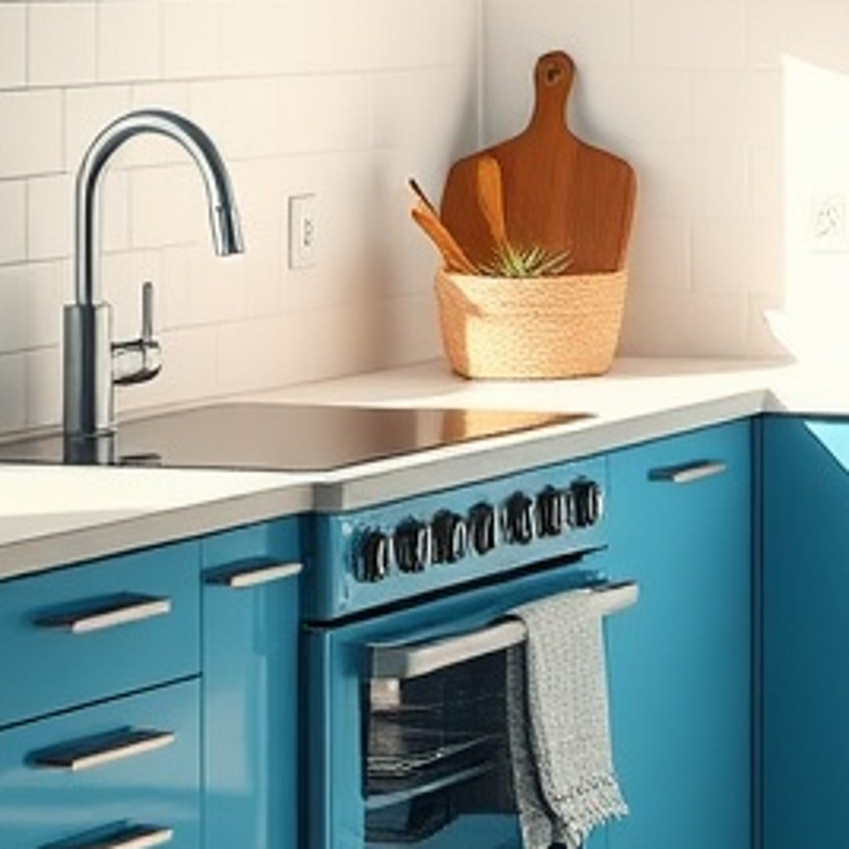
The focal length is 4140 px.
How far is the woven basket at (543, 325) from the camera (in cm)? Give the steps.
Opposite edges: (438, 321), (623, 323)
Physical span ≈ 29.2 cm
Span in pixels = √((623 − 438)² + (323 − 321)²) = 185 px
Distance from the camera = focal length × physical span ÷ span in pixels = 4140 × 29.2 ÷ 185 = 653.4 cm
